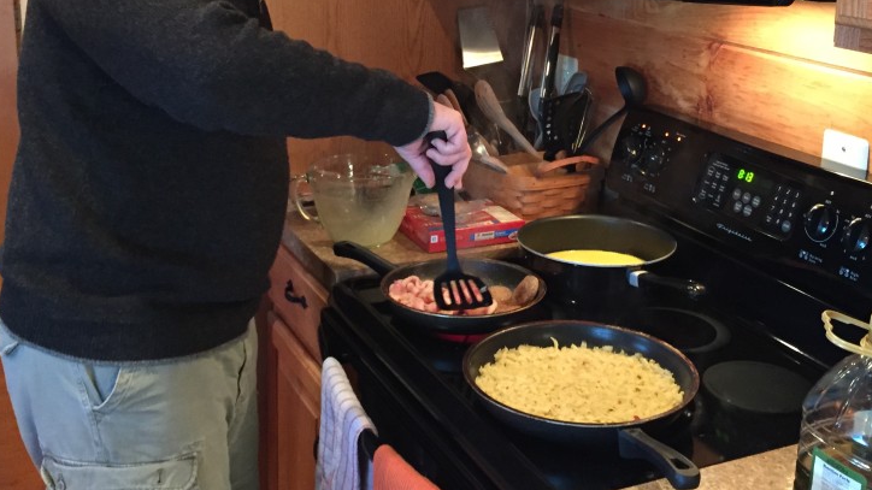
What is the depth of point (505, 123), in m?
2.113
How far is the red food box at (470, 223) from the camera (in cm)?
189.6
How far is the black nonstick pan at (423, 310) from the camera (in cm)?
166.7
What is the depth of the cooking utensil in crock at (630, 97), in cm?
194.1
